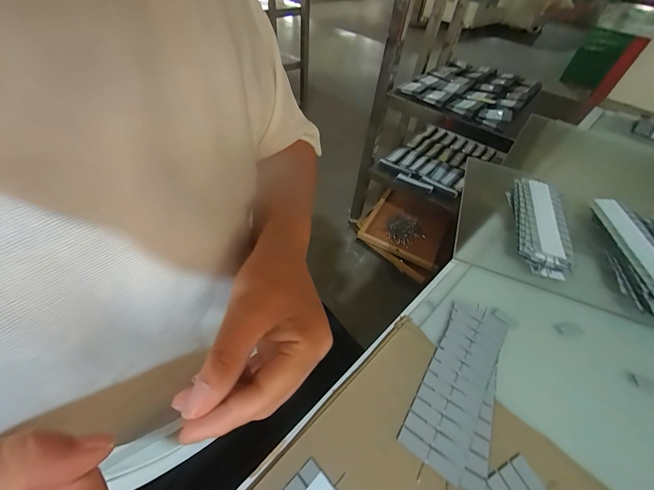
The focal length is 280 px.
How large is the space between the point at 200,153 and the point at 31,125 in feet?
0.241

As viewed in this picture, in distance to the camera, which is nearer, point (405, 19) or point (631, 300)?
point (631, 300)

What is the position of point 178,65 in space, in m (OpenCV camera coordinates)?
(-0.082, -0.100, 0.154)

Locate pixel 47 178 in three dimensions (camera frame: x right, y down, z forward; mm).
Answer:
(-128, -31, 127)

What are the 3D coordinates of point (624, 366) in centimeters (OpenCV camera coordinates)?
(23.9, 9.7, 22.2)

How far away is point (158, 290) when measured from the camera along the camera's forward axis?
17.3 centimetres

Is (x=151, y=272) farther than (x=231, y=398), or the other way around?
(x=151, y=272)

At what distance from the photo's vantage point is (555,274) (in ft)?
0.870

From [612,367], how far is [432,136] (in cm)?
122.5

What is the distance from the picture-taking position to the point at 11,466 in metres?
0.094

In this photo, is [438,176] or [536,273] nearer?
[536,273]

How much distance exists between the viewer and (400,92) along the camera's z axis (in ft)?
2.829

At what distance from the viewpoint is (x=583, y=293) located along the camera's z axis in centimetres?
25.6

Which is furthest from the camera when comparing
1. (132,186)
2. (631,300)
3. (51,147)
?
(631,300)

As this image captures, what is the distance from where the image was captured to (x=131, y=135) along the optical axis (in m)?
0.140

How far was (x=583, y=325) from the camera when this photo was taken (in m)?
0.238

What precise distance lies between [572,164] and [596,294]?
56.4 cm

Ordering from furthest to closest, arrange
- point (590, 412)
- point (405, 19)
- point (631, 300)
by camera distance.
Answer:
point (405, 19) > point (631, 300) > point (590, 412)

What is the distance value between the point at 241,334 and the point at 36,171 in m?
0.120

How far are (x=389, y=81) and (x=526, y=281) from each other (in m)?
0.810

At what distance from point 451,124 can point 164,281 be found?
0.884m

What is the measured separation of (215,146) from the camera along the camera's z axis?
0.184 m

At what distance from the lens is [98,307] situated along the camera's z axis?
155mm
